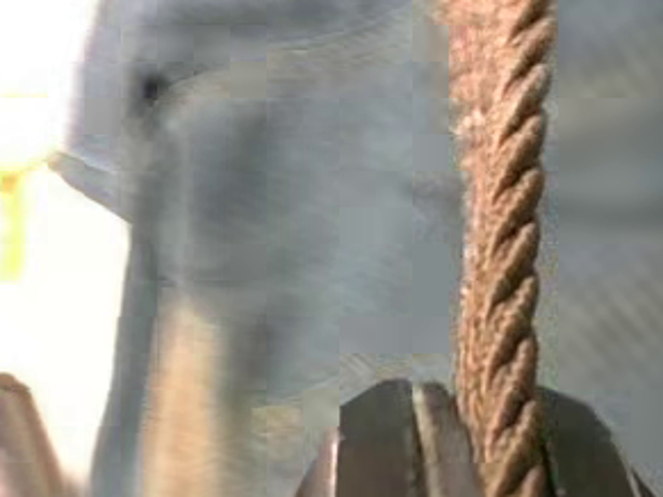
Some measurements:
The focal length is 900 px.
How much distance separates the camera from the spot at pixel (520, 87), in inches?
3.2 in
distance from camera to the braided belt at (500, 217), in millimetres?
77 mm
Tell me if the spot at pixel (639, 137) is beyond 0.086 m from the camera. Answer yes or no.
yes
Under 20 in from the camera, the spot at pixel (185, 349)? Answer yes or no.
yes
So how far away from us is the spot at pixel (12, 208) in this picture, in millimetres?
529 mm
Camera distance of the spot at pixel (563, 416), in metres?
0.073 m
